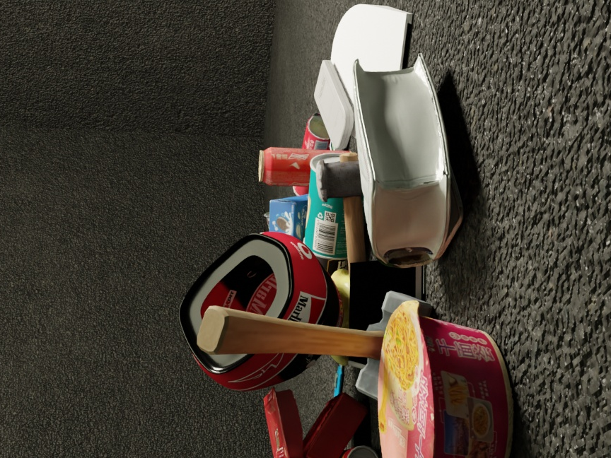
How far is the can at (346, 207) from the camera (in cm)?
105.1
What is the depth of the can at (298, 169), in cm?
114.9
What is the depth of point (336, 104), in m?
1.031
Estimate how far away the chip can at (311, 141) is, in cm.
141.0
